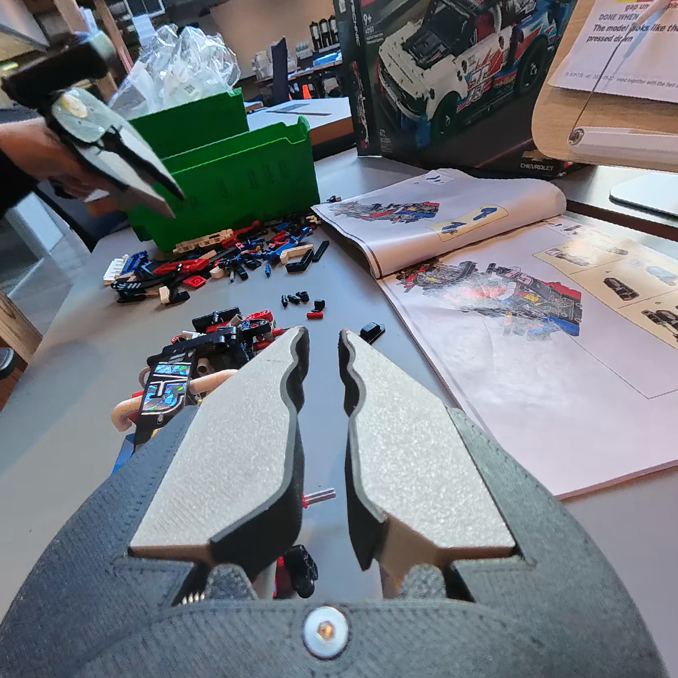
Compute the depth difference, pixel x=190, y=164 minus pixel x=512, y=110.
a. 23.1 cm
b. 39.1 cm
c. 13.6 cm
d. 66.3 cm
a
Work out how far pixel x=308, y=247 is from the camera's viewpoint.
a. 90.4 cm
b. 46.3 cm
c. 344.8 cm
d. 176.6 cm
b
does pixel x=613, y=21 sit closer to the lens than pixel x=408, y=386 does
a. No
b. Yes
a
What distance separates pixel x=584, y=159 from the camera?
a. 72.6 cm
b. 153.8 cm
c. 34.2 cm
c
